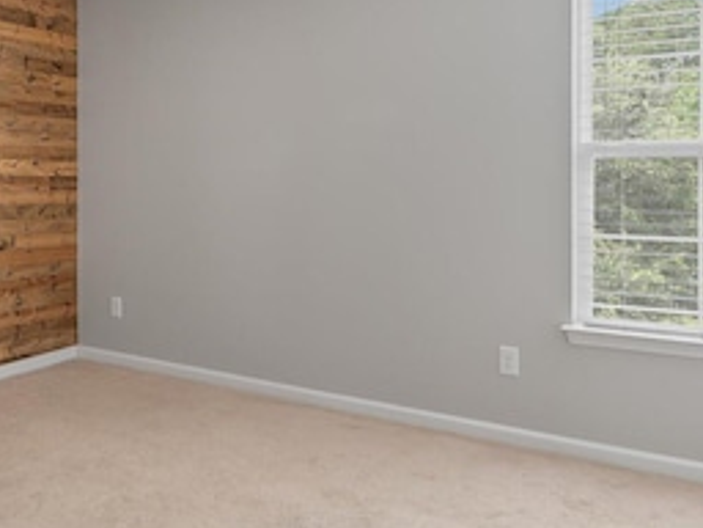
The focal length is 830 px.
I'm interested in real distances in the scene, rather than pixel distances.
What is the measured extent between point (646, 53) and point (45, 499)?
2975 mm

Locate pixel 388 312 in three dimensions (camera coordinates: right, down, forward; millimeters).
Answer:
(156, 222, 4263)

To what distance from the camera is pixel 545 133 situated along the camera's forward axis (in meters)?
3.81

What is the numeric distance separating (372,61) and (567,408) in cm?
181

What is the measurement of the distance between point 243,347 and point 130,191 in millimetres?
1211

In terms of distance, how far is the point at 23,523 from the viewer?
284cm

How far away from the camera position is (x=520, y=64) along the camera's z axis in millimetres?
3818

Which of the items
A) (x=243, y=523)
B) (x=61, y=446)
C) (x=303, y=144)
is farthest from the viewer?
(x=303, y=144)

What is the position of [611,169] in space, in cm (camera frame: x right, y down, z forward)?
(106, -42, 375)

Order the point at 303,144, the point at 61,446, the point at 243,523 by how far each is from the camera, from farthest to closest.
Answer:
the point at 303,144, the point at 61,446, the point at 243,523

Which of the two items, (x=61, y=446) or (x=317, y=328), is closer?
(x=61, y=446)

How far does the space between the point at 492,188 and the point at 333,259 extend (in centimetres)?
91

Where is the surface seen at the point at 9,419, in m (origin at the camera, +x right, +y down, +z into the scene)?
(-1.68, 0.76, 3.95)

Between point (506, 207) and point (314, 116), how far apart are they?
43.3 inches

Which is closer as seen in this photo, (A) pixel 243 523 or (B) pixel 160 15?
(A) pixel 243 523

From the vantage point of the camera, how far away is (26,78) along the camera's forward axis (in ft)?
15.4

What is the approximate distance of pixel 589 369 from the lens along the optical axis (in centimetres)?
384

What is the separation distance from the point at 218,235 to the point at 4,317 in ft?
4.51

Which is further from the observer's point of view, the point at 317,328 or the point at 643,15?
the point at 317,328

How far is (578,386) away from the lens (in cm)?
386

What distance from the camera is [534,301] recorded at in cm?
392

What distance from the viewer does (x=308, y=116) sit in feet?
14.4

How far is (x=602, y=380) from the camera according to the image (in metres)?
3.81
